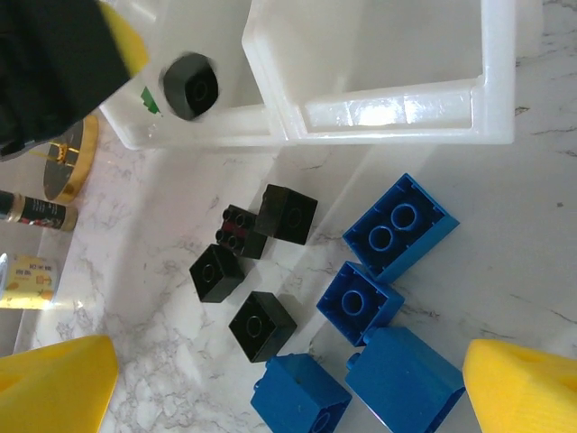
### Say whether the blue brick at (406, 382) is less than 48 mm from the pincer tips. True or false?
False.

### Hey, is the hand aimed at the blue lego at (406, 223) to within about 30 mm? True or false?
False.

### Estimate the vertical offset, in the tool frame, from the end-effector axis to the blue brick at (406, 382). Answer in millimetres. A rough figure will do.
Down 53 mm.

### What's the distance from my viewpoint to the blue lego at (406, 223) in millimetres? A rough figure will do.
181 mm.

